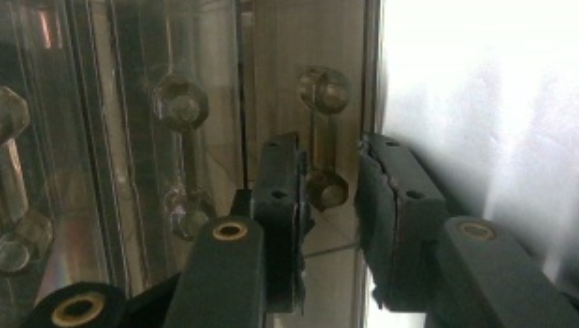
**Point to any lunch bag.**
Not in frame.

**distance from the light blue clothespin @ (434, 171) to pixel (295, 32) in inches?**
Not in the image.

